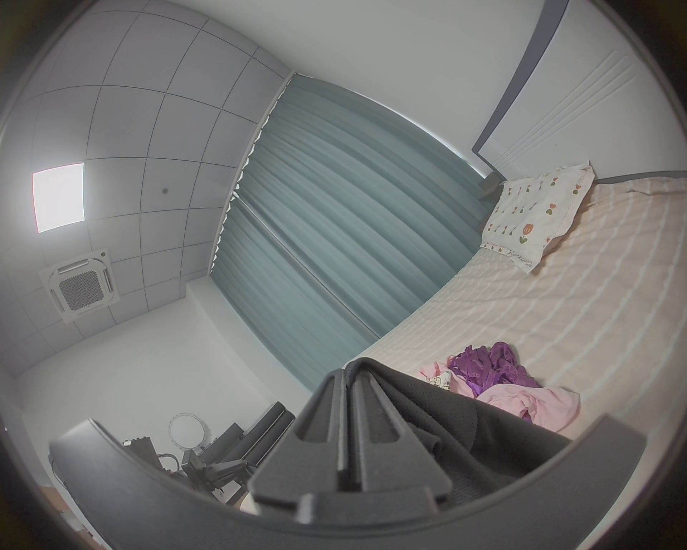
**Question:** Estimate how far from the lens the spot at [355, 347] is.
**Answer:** 2031 mm.

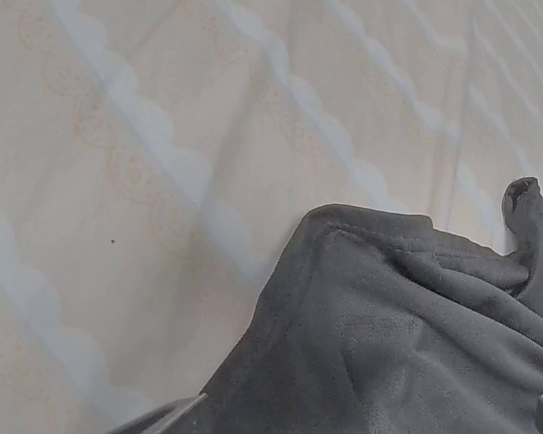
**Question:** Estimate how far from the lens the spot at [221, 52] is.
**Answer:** 173 mm.

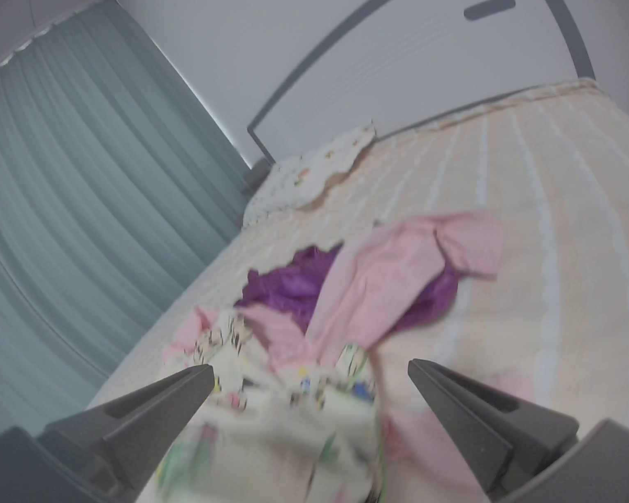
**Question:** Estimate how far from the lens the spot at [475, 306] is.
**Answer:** 149 mm.

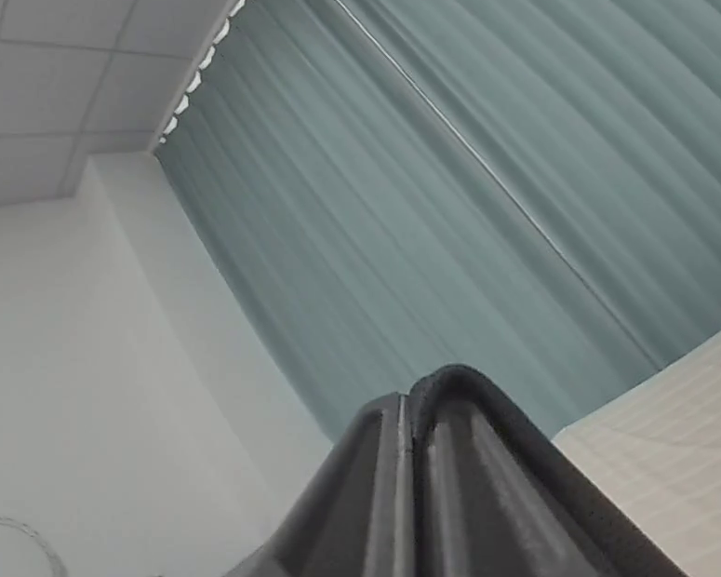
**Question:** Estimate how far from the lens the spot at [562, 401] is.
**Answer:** 1894 mm.

